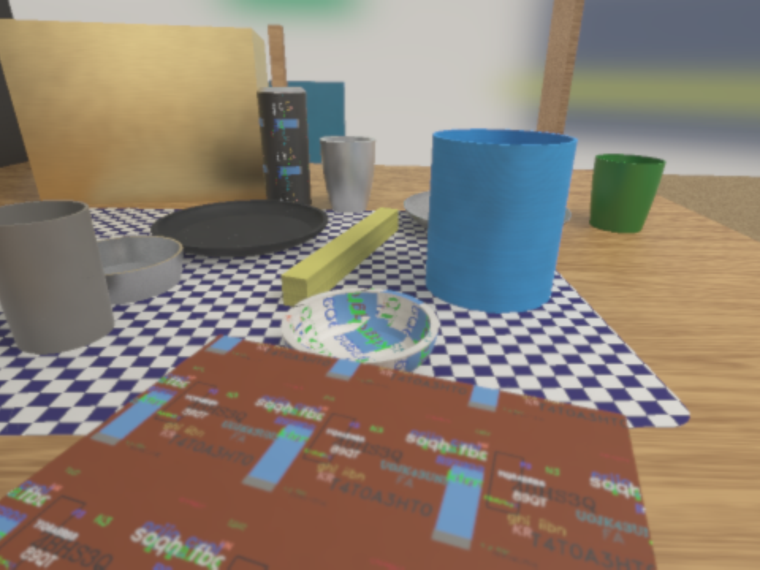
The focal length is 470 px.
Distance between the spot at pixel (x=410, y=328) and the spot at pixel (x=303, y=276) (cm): 8.8
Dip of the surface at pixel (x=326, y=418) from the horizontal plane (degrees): 0
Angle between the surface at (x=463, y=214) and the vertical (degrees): 0
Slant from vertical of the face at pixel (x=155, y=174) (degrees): 0
